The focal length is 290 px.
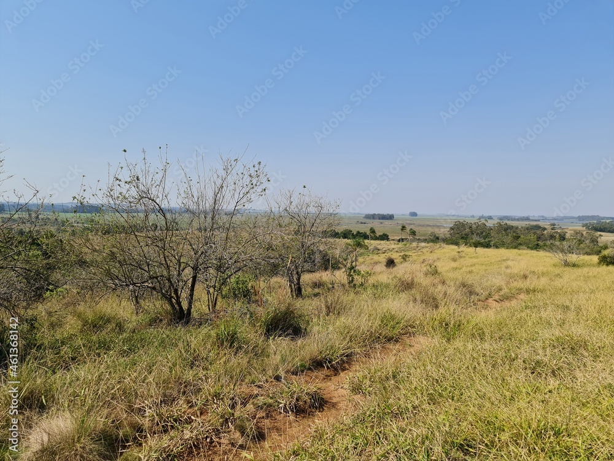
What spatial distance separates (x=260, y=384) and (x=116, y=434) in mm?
1370

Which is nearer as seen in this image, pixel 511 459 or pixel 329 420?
pixel 511 459

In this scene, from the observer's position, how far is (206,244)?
5848mm

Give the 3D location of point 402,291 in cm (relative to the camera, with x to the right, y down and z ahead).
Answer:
(291, 186, 891)

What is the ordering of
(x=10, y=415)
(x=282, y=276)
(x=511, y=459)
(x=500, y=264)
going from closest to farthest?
(x=511, y=459), (x=10, y=415), (x=282, y=276), (x=500, y=264)

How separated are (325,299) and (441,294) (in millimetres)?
3435

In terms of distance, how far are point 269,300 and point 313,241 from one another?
14.3 ft

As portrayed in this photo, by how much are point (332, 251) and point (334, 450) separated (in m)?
8.40

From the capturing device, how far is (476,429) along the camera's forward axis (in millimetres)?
2299

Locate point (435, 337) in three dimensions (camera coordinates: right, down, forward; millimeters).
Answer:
(2033, 1692, 4648)

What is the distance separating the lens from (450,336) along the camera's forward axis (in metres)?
4.69

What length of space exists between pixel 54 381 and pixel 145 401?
114cm

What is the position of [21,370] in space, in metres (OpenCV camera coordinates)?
(-3.04, 1.49, 3.12)

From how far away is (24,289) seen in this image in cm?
493

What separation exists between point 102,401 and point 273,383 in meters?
1.67

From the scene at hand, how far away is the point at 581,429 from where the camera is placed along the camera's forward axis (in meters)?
2.16

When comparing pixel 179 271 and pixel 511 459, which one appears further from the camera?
pixel 179 271

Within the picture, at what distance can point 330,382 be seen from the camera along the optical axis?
3619mm

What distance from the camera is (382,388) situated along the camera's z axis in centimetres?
312

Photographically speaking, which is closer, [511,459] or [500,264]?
[511,459]

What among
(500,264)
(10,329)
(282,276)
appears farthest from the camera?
(500,264)

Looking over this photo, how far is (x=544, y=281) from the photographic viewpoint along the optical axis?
37.0 feet

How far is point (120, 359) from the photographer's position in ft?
11.4
